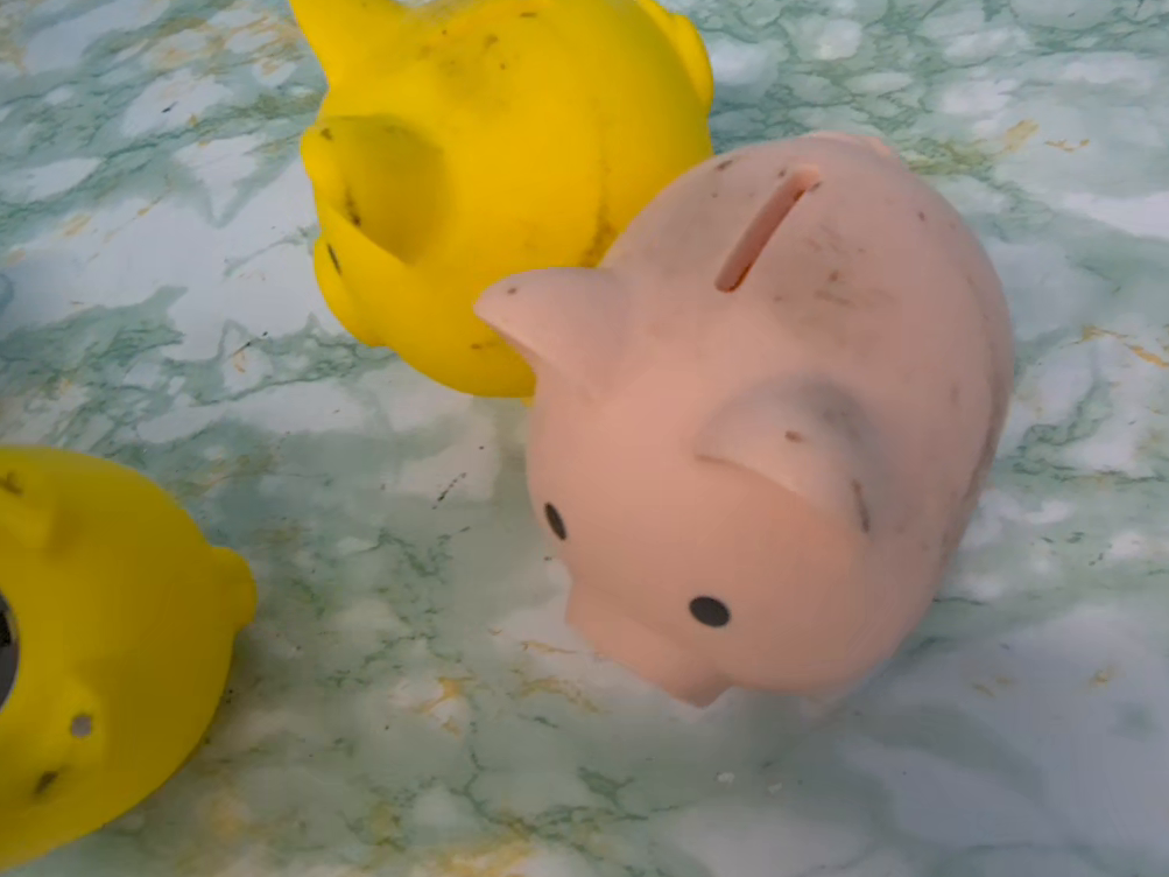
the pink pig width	9.9 centimetres.
